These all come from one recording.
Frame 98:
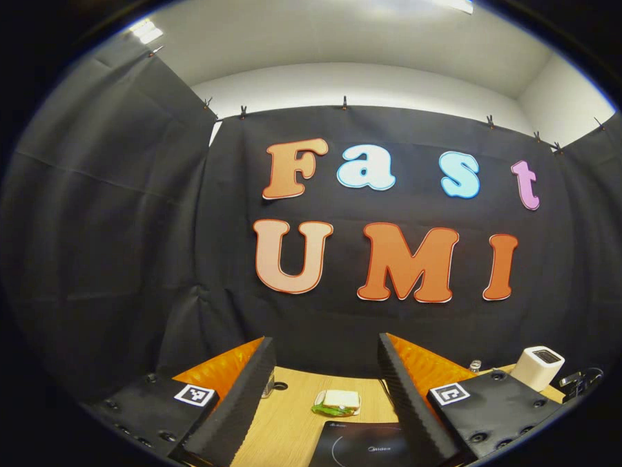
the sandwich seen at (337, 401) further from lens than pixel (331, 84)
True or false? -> false
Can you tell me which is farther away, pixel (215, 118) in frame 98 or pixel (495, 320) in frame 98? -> pixel (215, 118) in frame 98
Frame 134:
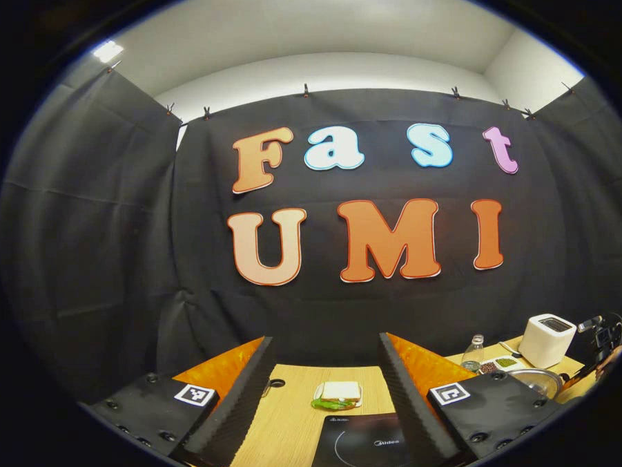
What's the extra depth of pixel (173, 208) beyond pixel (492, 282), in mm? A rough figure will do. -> 287 mm
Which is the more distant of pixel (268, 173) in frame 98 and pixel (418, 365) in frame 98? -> pixel (268, 173) in frame 98
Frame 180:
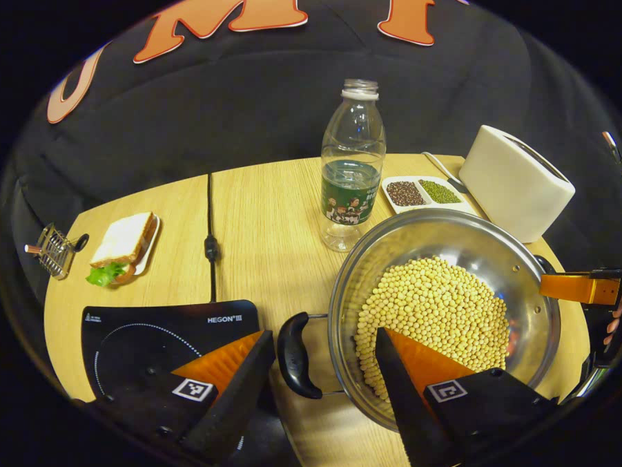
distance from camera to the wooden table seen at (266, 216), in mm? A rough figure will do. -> 349 mm
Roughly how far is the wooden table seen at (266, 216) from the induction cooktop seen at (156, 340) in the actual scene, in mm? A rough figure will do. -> 263 mm
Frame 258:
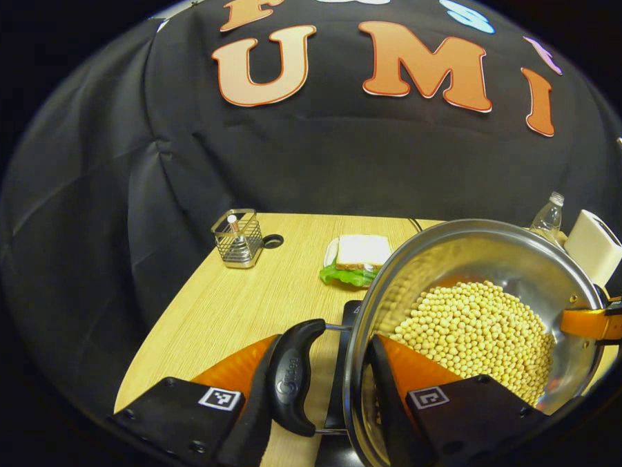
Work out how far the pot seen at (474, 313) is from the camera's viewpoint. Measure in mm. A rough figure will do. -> 154 mm
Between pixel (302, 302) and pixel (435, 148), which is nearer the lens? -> pixel (302, 302)
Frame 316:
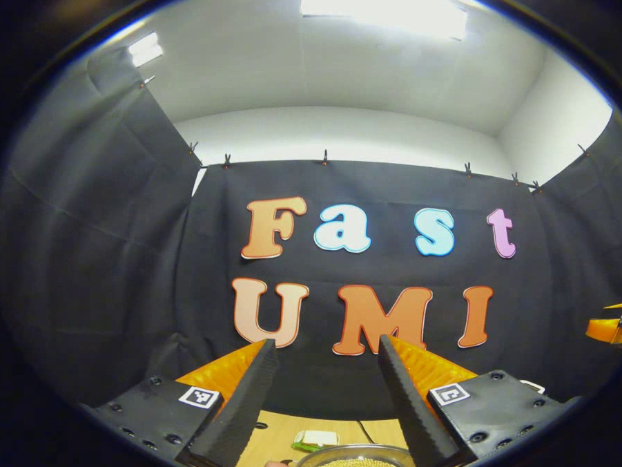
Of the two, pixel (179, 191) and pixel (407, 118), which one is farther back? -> pixel (407, 118)
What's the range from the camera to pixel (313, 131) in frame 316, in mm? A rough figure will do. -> 1800 mm
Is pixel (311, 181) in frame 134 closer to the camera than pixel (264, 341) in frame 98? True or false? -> false
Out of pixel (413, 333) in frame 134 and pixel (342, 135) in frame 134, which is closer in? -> pixel (413, 333) in frame 134
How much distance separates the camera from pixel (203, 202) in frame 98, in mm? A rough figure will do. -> 913 mm
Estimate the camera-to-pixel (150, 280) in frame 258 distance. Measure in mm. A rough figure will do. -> 519 mm
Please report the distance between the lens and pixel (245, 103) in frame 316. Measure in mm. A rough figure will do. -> 2018 mm
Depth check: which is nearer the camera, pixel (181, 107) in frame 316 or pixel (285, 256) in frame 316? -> pixel (285, 256) in frame 316
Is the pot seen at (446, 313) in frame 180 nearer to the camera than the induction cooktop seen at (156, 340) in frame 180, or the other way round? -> the induction cooktop
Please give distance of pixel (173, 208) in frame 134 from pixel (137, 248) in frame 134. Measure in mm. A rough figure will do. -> 294 mm
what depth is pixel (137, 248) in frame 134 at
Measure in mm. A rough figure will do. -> 615 mm
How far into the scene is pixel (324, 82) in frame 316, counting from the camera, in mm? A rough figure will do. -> 1668 mm
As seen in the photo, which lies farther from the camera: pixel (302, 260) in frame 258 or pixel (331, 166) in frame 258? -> pixel (331, 166) in frame 258
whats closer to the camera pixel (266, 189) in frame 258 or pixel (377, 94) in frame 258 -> pixel (377, 94) in frame 258
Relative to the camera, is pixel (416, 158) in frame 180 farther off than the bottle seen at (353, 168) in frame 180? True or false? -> true
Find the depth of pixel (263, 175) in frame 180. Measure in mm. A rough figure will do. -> 425 mm
